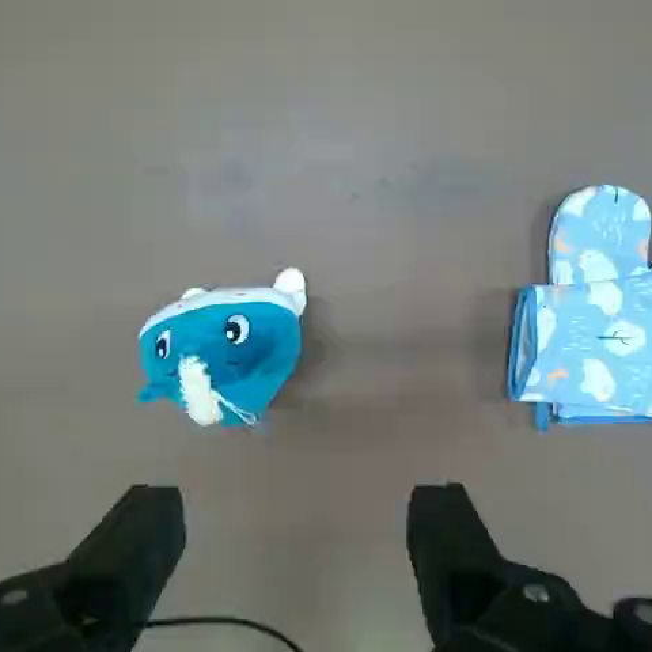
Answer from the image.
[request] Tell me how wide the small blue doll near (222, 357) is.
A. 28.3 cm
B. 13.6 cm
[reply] B.
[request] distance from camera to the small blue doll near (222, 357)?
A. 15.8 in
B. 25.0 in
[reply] A.
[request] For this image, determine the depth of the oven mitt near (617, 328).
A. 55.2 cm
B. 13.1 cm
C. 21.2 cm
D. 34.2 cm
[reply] A.
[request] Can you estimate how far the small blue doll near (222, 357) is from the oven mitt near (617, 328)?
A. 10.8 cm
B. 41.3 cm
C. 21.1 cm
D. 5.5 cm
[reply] B.
